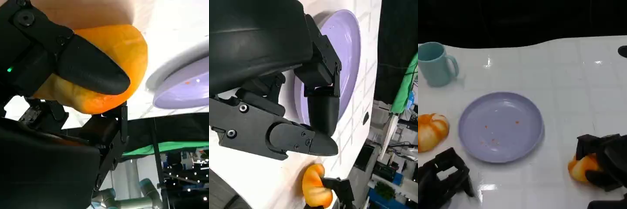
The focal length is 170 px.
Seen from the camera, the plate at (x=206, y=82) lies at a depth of 27.3 cm.
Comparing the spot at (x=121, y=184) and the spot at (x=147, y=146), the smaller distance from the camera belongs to the spot at (x=147, y=146).
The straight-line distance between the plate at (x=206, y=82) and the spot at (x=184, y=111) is 26.1 cm.
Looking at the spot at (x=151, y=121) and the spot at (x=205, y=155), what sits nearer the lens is the spot at (x=151, y=121).
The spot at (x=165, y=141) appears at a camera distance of 86.3 cm.
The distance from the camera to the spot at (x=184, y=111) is 51.6 cm.
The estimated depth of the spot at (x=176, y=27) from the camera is 14.2 cm.
